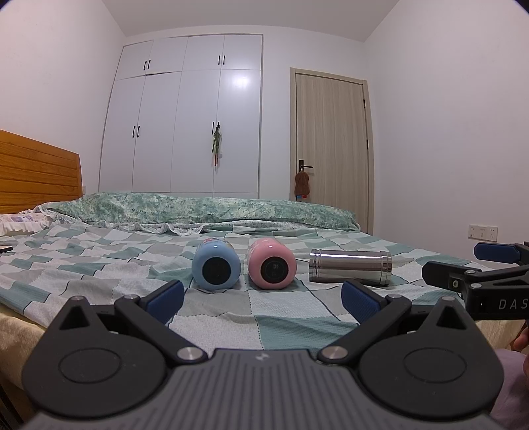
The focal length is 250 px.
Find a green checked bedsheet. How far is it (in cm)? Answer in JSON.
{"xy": [99, 265], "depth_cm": 42.5}
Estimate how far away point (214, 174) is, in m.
2.34
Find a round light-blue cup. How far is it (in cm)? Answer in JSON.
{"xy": [216, 267], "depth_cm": 38.4}
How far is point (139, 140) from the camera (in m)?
2.25
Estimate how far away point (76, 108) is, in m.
1.62
